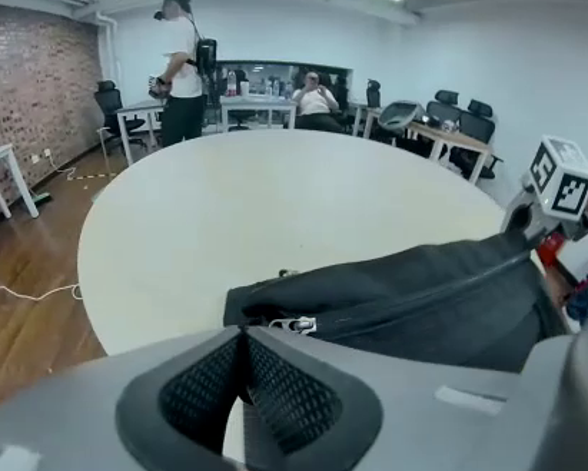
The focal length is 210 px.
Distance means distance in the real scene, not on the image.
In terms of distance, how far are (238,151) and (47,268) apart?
5.019 feet

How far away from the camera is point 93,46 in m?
1.91

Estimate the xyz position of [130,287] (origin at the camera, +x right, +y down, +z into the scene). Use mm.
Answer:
(-176, 60, 192)

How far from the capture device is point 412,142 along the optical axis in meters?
2.44

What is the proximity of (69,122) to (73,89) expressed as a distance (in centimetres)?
57.5

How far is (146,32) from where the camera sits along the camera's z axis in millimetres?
2246

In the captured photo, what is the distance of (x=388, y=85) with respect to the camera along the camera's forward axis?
3.58m

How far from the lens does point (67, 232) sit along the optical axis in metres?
1.12

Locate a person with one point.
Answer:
[182,49]

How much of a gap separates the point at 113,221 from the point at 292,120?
2237mm

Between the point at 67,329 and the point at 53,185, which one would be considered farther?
the point at 53,185

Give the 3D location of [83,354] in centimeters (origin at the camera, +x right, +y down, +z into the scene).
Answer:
(-89.5, 56.2, 60.9)

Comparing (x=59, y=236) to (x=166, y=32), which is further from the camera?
(x=166, y=32)

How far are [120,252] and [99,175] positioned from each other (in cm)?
279.3

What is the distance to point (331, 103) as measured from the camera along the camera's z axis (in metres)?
2.48

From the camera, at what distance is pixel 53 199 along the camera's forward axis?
1385 millimetres

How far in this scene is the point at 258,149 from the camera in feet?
2.02

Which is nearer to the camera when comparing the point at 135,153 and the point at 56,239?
the point at 56,239
